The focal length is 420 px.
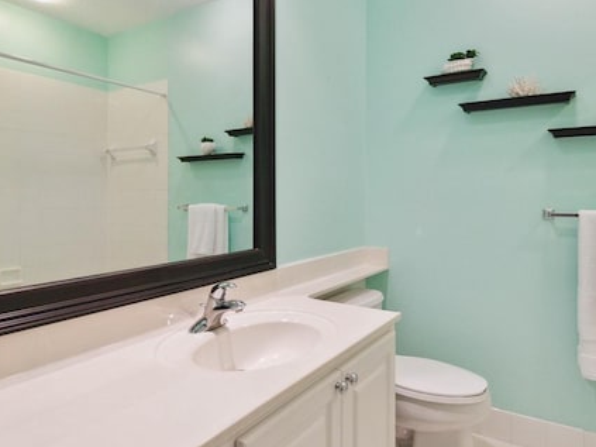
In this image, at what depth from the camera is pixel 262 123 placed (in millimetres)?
1644

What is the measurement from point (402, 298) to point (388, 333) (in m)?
0.95

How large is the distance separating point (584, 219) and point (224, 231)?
1464 mm

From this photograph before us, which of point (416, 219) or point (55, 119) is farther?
point (416, 219)

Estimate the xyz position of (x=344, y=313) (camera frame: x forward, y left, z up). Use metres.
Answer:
(1.39, -0.15, -0.30)

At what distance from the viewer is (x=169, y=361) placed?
100 centimetres

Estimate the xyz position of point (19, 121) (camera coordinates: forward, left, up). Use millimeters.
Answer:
(993, 645, 234)

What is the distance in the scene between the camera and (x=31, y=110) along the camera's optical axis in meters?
1.02

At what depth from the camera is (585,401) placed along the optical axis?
183 cm

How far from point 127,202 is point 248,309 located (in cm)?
52

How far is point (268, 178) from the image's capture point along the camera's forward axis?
165 cm

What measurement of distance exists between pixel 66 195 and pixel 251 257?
2.20 feet

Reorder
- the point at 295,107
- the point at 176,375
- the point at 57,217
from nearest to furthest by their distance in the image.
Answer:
the point at 176,375
the point at 57,217
the point at 295,107

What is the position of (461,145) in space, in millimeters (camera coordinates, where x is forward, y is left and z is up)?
(2086, -808, 381)

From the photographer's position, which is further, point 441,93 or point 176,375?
point 441,93

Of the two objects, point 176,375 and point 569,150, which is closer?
point 176,375

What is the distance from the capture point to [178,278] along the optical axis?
1299 mm

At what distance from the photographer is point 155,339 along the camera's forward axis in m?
1.14

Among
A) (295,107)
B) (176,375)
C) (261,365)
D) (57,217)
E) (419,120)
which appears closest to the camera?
(176,375)

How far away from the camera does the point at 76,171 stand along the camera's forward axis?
1.13 meters

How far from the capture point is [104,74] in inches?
46.8

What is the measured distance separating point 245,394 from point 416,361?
1.29 m

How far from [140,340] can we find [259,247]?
611 millimetres
